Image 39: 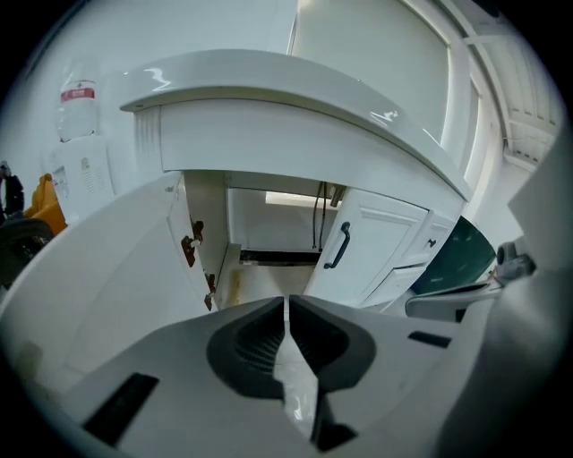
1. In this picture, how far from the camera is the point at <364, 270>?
348 millimeters
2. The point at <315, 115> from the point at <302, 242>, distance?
756 millimeters
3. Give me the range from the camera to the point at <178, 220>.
174 millimeters
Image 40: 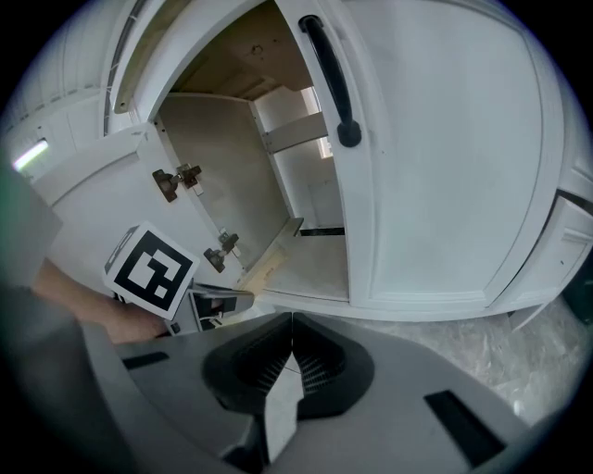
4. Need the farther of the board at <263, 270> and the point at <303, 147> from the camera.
the point at <303, 147>
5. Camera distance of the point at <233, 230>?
347 millimeters
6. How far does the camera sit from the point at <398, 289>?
172 millimeters
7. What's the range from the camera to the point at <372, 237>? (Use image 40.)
138 millimeters
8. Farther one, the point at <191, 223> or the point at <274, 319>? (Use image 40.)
the point at <191, 223>
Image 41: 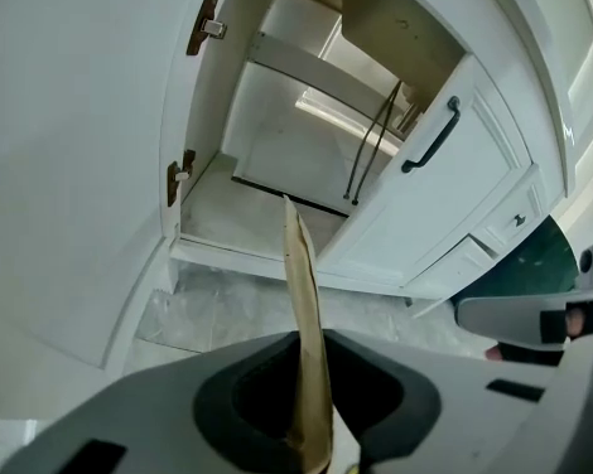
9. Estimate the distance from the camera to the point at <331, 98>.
521 millimeters
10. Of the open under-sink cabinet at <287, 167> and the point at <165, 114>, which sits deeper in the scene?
the open under-sink cabinet at <287, 167>
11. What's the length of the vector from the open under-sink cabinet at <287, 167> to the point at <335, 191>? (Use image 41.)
231 millimeters
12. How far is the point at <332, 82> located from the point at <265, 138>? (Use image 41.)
279 millimeters
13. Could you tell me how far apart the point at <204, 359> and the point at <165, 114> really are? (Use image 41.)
201 millimeters
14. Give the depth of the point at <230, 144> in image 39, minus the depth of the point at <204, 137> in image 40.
-105 millimeters
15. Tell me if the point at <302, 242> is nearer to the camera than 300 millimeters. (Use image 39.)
no
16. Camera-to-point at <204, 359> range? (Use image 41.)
67 millimeters
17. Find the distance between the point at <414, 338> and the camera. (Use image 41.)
630 millimeters
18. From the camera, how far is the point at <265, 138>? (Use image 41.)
608 millimeters
